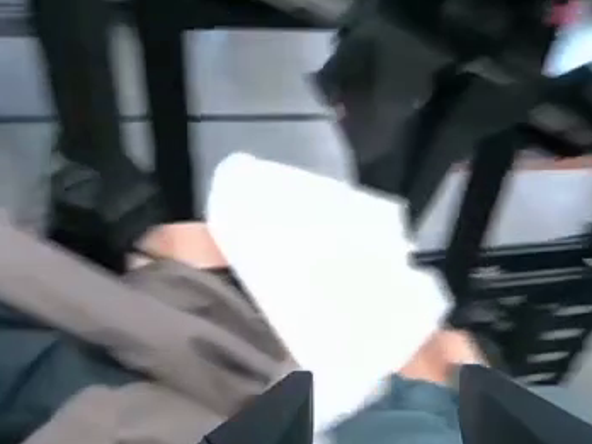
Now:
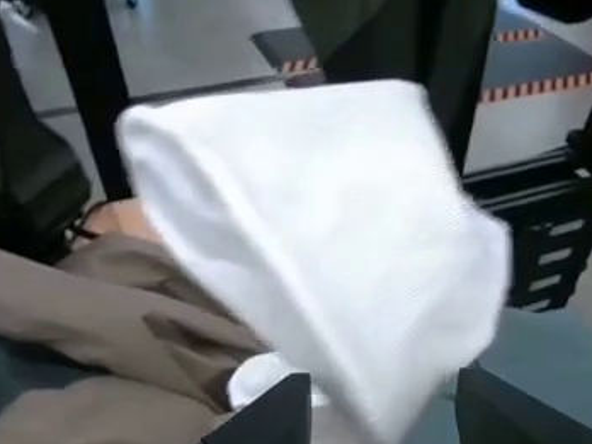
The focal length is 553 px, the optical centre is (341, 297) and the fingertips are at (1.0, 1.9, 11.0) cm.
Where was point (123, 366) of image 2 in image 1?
[167, 376]
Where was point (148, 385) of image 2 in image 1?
[184, 395]
